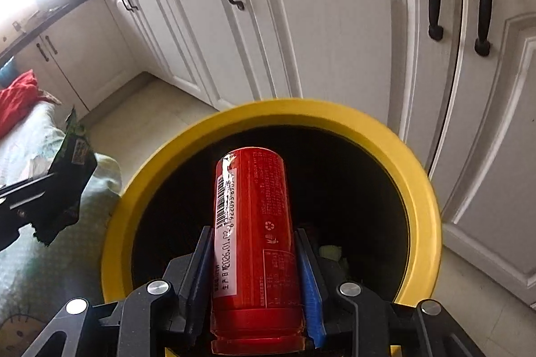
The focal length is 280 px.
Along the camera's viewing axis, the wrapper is 127 mm out.
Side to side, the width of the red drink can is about 32 mm.
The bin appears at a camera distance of 168 mm.
